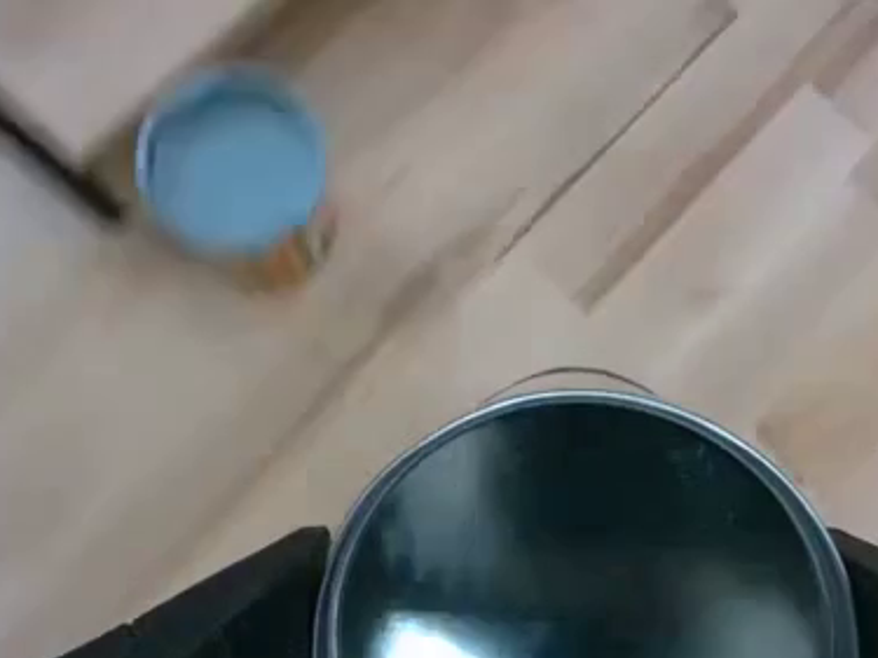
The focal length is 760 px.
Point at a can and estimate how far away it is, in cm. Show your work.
Location: (581, 614)
Edge pixels: (317, 615), (855, 615)
Size in the image = 855 - 317 = 538 px
Real size ≈ 6.6 cm
Depth = focal length × real size / size in the image = 760 × 6.6 / 538 = 9.3 cm
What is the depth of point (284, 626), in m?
0.09
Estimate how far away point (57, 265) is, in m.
0.30
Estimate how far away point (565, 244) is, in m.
0.33
